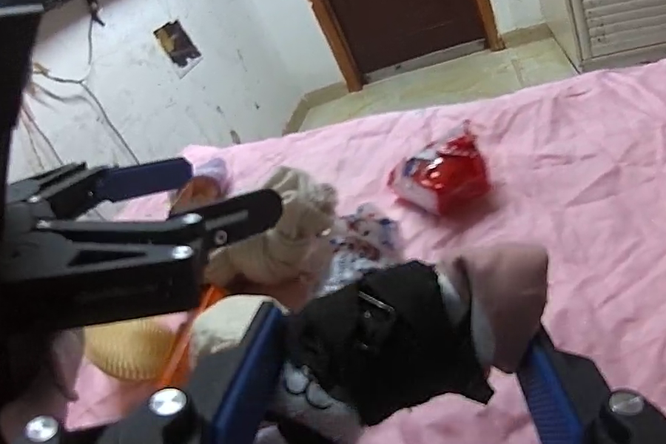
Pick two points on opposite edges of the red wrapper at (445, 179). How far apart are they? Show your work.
Actual size ≈ 3.9 cm
Endpoints: (425, 148), (461, 205)
Size in pixels = √((461 - 425)² + (205 - 148)²) = 67 px
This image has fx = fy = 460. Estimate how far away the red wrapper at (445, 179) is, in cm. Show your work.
Depth = focal length · actual size / size in pixels = 460 · 3.9 / 67 = 26.8 cm
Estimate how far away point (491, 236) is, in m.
0.231
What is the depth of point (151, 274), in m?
0.123
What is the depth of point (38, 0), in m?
0.873
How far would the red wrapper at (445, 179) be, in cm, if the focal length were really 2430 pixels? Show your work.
Depth = focal length · actual size / size in pixels = 2430 · 3.9 / 67 = 141.4 cm
